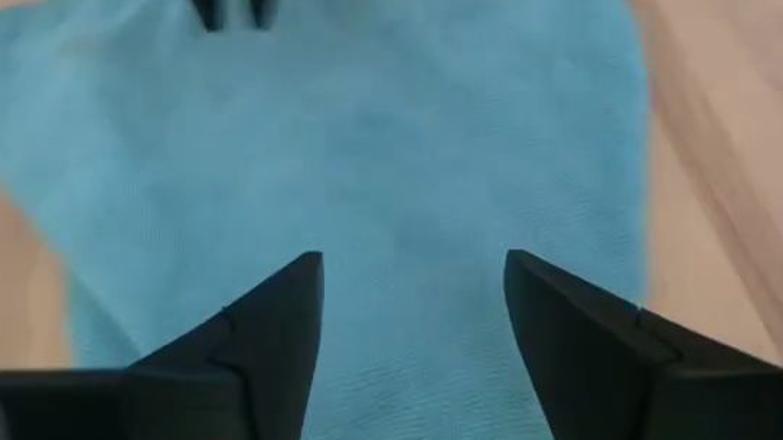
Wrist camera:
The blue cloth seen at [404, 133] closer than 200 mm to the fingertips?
yes
